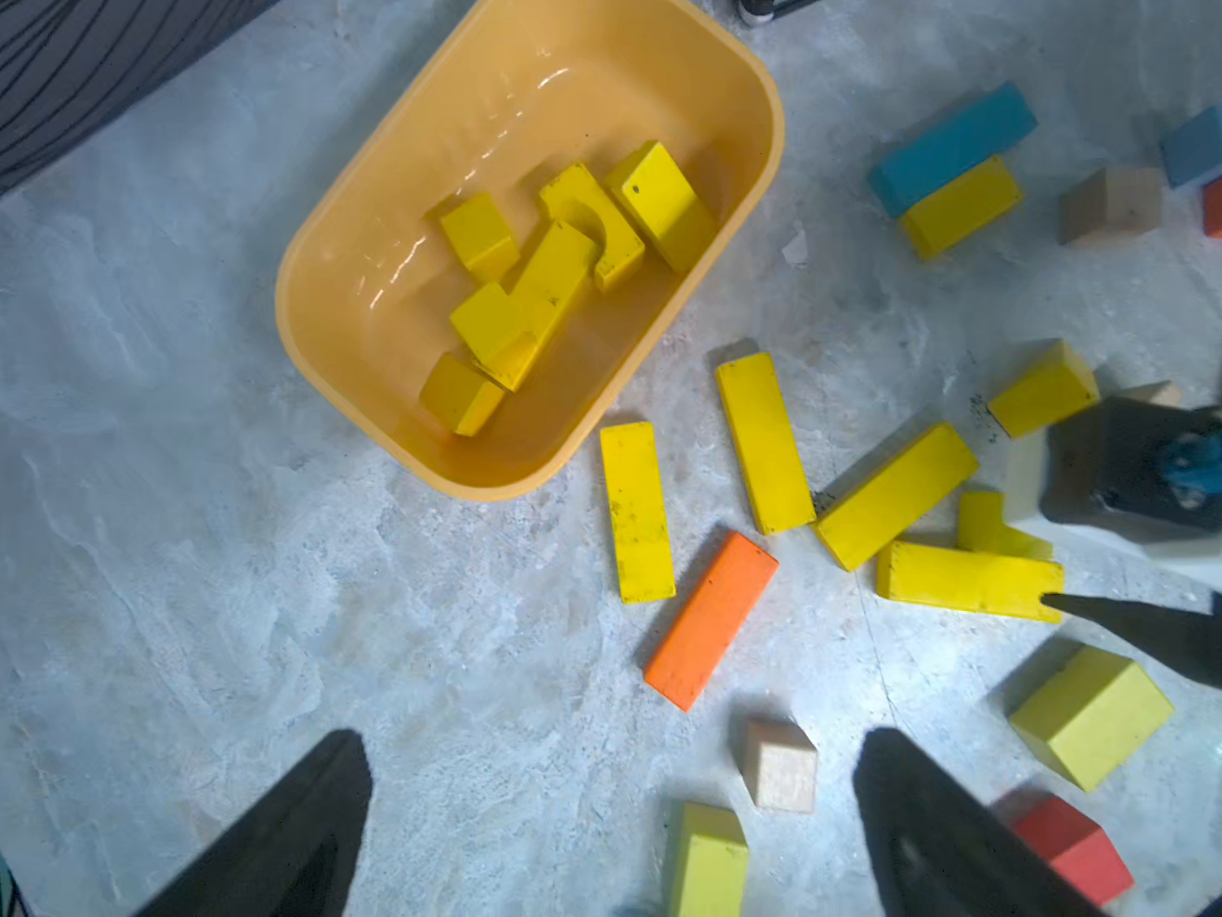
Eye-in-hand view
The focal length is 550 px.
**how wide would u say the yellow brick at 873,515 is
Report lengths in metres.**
0.031

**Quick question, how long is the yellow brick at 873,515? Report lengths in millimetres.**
91

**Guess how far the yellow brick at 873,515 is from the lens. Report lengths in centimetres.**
29.2

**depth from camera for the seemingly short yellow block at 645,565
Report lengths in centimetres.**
29.2

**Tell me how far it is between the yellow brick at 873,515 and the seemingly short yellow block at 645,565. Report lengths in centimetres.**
12.4

